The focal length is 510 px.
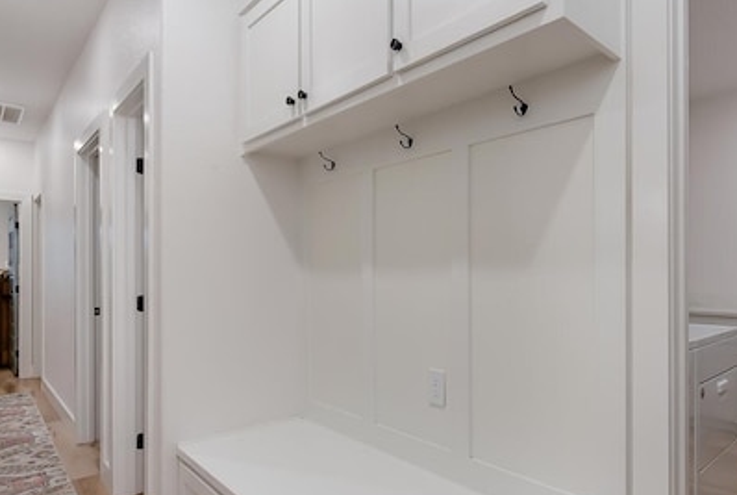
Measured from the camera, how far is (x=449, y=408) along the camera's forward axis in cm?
171

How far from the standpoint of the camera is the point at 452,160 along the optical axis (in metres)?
1.71

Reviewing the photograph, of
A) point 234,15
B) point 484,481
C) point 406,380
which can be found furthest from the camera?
point 234,15

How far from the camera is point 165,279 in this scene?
2.25m

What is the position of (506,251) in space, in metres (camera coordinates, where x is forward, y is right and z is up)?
(1.52, 0.43, -0.01)

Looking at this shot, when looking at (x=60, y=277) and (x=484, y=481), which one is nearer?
(x=484, y=481)

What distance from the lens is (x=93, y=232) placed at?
375cm

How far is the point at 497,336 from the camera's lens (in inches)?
60.5

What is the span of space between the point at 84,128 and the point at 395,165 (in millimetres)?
2745

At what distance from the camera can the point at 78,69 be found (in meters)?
4.22

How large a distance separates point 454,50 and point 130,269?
220 cm

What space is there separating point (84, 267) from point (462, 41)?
10.9 ft

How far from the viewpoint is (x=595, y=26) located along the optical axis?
1147 millimetres

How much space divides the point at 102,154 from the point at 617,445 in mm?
3048

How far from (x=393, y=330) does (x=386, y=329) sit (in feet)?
0.16

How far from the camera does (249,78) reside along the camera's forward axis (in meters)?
2.33

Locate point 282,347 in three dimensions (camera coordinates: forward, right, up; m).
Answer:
(2.50, -0.39, -0.48)

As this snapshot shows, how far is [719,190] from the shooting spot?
382 centimetres

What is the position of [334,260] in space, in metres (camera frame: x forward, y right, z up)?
(2.36, -0.14, -0.06)

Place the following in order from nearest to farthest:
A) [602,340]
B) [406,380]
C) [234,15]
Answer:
[602,340], [406,380], [234,15]

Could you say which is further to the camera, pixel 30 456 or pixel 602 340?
pixel 30 456

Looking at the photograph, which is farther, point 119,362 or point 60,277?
point 60,277

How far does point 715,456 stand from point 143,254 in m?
3.00
